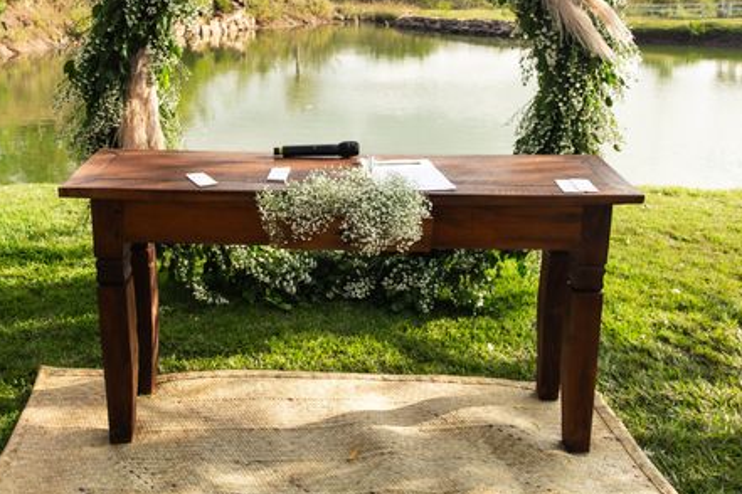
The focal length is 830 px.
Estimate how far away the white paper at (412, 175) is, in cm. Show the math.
Opposite edges: (369, 165), (455, 188)
True size ≈ 33.3 cm
Size in the image = √((455 - 369)² + (188 - 165)²) = 89 px
Depth = focal length · true size / size in the image = 830 · 33.3 / 89 = 310.6 cm
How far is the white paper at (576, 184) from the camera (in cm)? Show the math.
Opposite edges: (557, 185), (595, 186)
True size ≈ 13.7 cm
Size in the image = √((595 - 557)² + (186 - 185)²) = 38 px
Depth = focal length · true size / size in the image = 830 · 13.7 / 38 = 299.2 cm
